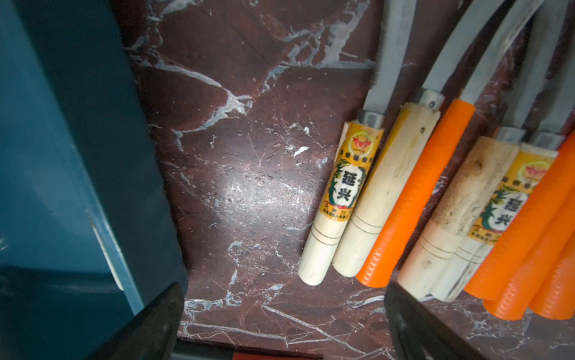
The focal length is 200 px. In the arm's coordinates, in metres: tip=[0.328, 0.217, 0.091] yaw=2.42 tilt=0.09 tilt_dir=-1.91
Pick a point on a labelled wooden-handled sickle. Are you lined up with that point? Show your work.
Labelled wooden-handled sickle: pixel (338, 193)
Going straight down, the gripper lands at: (287, 205)
Gap right in the picture: about 0.034 m
Gap up in the picture: about 0.022 m
Picture right, in the arm's axes = (cos(yaw), sin(yaw)) = (cos(2.42), sin(2.42)) = (-0.751, 0.661)
Picture up, in the arm's axes = (-sin(yaw), cos(yaw)) = (-0.661, -0.751)
Move = gap right * picture right + gap up * picture up = 0.034 * (-0.751, 0.661) + 0.022 * (-0.661, -0.751) = (-0.040, 0.006) m
Goal = tip + move = (0.328, 0.217) + (-0.040, 0.006) = (0.288, 0.223) m
Length of the move = sqrt((-0.040)^2 + 0.006^2) = 0.040 m
Lined up (within 0.02 m)? 0.040 >= 0.02, so no
